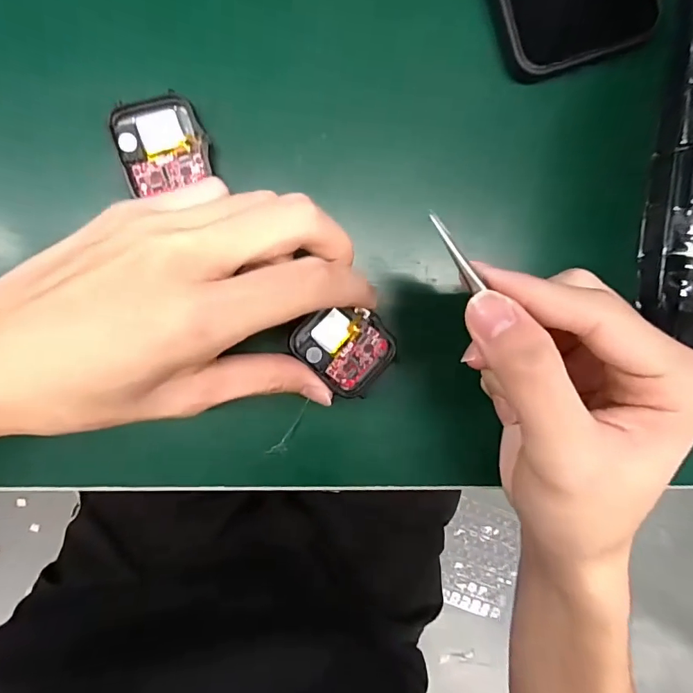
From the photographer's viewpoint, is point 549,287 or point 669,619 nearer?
point 549,287

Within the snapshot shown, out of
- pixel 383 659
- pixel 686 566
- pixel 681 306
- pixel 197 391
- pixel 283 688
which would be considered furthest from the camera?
pixel 686 566

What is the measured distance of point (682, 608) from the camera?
1.205m

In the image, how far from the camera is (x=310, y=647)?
35.3 cm

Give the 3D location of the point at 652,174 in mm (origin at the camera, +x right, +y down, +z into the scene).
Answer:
(158, -89, 232)

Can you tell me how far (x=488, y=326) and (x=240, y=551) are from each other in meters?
0.319

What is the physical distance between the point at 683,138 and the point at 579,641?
0.831 feet

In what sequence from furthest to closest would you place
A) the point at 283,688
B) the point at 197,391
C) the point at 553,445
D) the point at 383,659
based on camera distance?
the point at 383,659 → the point at 283,688 → the point at 197,391 → the point at 553,445

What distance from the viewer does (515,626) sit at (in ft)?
0.934

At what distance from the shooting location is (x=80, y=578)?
1.170 ft

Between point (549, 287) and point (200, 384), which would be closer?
point (549, 287)

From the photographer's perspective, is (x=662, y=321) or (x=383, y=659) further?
(x=383, y=659)

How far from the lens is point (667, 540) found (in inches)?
48.55

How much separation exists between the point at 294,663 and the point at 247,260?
1.051 ft

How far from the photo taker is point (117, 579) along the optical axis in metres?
0.344

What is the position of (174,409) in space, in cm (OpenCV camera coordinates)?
(-6.9, 2.5, 17.9)

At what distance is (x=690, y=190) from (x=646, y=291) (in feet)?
0.169

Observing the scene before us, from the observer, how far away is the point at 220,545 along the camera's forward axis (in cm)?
37.7

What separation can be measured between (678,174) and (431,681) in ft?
3.818

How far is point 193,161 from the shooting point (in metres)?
0.196

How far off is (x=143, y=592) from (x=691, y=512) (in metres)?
1.334

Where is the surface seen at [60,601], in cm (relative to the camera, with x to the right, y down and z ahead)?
(-22.4, 20.0, 35.2)

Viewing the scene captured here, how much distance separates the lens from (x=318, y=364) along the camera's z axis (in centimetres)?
20.8
